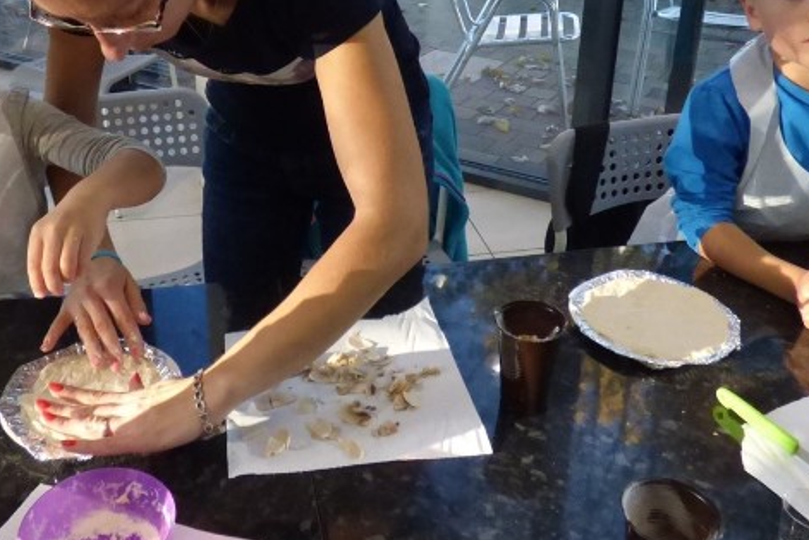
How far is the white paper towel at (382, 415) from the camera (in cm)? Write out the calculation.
Opposite edges: (226, 458), (489, 433)
Real size across the view ≈ 27.6 cm
Apparent size = √((489 - 226)² + (458 - 433)²) = 264 px
Focal length ≈ 840 px
Distance from the camera = focal length · real size / apparent size = 840 · 27.6 / 264 = 87.8 cm
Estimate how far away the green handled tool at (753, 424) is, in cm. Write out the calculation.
Opposite edges: (716, 392), (798, 452)
Real size across the view ≈ 10.1 cm
Apparent size = √((798 - 716)² + (452 - 392)²) = 102 px
Distance from the camera = focal length · real size / apparent size = 840 · 10.1 / 102 = 83.2 cm
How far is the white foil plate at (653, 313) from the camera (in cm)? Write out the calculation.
Opposite edges: (573, 289), (736, 349)
Real size across the view ≈ 21.0 cm
Apparent size = √((736 - 573)² + (349 - 289)²) = 174 px
Distance from the camera = focal length · real size / apparent size = 840 · 21.0 / 174 = 101.4 cm
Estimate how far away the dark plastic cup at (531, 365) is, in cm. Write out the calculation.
Opposite edges: (531, 299), (531, 415)
Real size across the view ≈ 12.3 cm
Apparent size = 415 - 299 = 116 px
Distance from the camera = focal length · real size / apparent size = 840 · 12.3 / 116 = 89.1 cm
